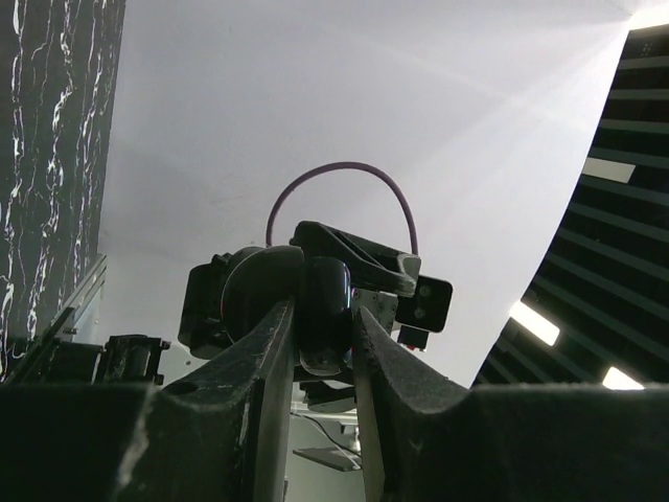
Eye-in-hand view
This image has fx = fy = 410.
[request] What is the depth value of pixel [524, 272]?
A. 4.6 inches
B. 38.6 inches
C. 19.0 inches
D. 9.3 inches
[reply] B
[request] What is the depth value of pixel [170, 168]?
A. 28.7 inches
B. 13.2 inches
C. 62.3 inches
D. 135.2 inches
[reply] A
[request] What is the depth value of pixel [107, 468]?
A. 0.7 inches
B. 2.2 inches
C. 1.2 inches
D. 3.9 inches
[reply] C
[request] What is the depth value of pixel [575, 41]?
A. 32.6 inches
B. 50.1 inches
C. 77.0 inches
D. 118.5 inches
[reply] A
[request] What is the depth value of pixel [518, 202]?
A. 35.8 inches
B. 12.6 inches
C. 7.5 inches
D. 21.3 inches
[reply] A
